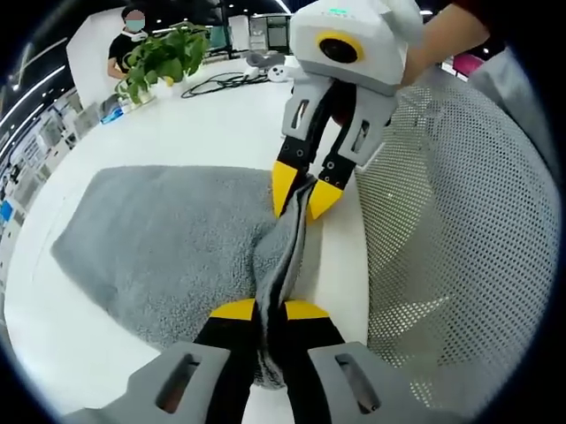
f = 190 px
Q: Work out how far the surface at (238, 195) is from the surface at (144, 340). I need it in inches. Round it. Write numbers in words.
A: six inches
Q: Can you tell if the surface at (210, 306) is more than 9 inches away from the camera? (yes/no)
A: no
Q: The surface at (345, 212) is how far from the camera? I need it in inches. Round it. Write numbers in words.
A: seven inches
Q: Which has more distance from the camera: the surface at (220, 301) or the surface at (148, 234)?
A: the surface at (148, 234)
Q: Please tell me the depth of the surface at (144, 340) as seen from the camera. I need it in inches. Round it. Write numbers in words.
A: three inches
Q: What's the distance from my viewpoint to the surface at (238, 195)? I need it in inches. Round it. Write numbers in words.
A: seven inches
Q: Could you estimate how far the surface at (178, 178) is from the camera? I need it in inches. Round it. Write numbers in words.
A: seven inches
